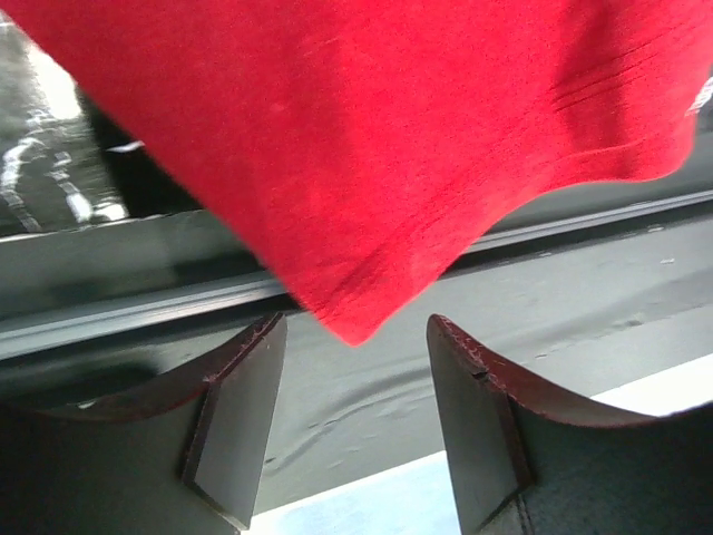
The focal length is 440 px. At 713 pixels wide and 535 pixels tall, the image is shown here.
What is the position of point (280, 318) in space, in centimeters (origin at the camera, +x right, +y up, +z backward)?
(-2.6, -1.6, -14.7)

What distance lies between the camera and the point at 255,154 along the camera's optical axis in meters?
0.117

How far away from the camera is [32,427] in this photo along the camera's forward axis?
1.63 inches

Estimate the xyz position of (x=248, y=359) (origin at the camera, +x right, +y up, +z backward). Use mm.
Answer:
(-27, -22, -109)

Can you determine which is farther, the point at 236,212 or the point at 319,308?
the point at 319,308

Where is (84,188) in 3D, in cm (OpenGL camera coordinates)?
(-6.9, 2.1, -10.8)

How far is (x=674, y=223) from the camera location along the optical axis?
0.661 feet

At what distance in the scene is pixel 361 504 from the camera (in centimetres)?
24.1

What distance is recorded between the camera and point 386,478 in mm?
234

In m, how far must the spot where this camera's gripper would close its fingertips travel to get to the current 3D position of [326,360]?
0.027

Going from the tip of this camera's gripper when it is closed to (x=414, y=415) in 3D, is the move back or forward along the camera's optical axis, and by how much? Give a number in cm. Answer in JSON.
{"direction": "forward", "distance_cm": 5.9}

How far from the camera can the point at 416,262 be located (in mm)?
154

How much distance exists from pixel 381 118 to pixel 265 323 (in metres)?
0.070

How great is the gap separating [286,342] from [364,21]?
105 mm

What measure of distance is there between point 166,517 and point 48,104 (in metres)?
0.090

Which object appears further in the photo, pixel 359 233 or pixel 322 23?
pixel 359 233

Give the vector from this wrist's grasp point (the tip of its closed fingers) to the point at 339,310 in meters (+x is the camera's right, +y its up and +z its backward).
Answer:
(-0.005, 0.006, -0.005)

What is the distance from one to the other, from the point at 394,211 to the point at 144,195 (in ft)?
0.242

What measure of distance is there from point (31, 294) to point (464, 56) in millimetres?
140

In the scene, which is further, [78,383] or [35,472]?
[78,383]

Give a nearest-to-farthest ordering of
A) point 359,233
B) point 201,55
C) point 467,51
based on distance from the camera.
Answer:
point 201,55 → point 467,51 → point 359,233

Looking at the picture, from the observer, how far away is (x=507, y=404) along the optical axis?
7.7cm

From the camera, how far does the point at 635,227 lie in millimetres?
195

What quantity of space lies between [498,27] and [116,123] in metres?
0.103

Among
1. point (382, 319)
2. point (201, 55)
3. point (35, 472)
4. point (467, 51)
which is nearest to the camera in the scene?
point (35, 472)

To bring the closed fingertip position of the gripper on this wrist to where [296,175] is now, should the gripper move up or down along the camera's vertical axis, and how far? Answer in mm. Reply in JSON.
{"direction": "up", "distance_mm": 47}

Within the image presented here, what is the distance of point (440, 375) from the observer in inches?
5.18
